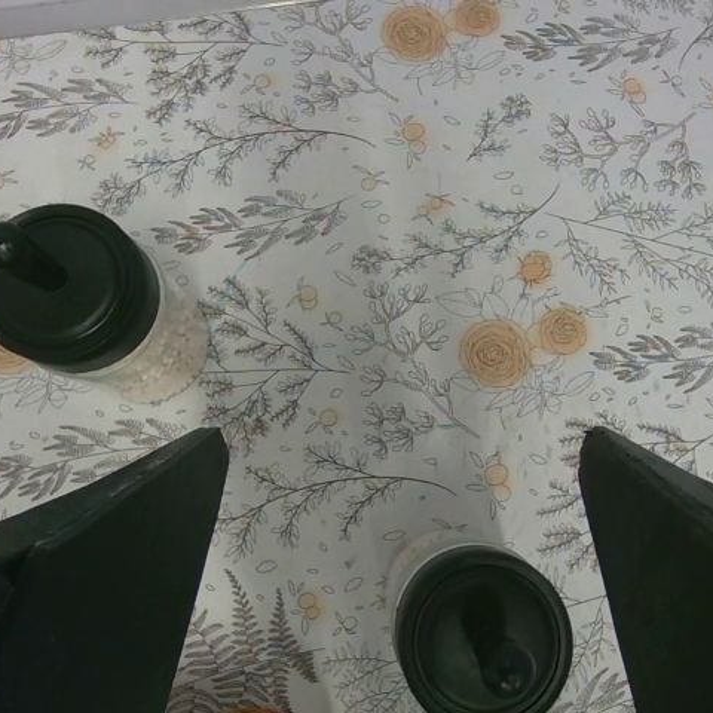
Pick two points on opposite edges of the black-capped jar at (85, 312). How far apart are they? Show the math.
Physical size ≈ 5.8 cm
Opposite edges: (56, 372), (125, 234)
Size in pixels = √((125 - 56)² + (372 - 234)²) = 154 px
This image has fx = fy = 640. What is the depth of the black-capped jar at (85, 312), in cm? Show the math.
Distance from the camera = focal length · physical size / size in pixels = 640 · 5.8 / 154 = 24.1 cm
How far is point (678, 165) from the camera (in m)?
0.383
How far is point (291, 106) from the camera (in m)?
0.375
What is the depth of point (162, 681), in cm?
11.3
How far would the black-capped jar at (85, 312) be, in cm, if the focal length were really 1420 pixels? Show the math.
Distance from the camera = focal length · physical size / size in pixels = 1420 · 5.8 / 154 = 53.5 cm
